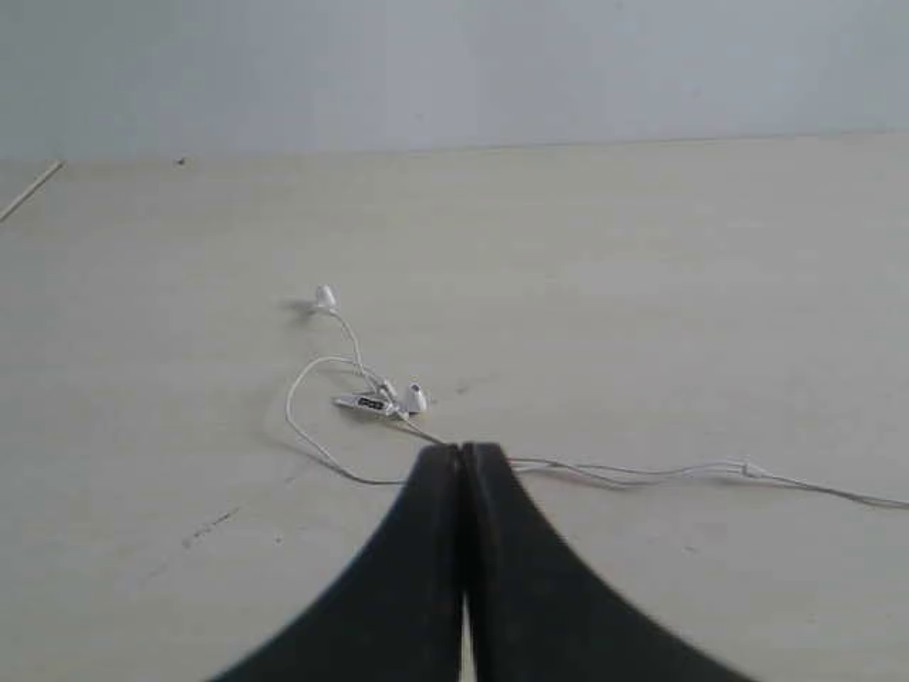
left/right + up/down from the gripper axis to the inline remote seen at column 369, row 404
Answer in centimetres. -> To line the gripper up with the inline remote seen at column 369, row 404 in its own frame, it should move 4.7 centimeters to the left and 11.5 centimeters down.
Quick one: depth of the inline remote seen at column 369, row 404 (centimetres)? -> The camera is 39.0 centimeters from the inline remote seen at column 369, row 404.
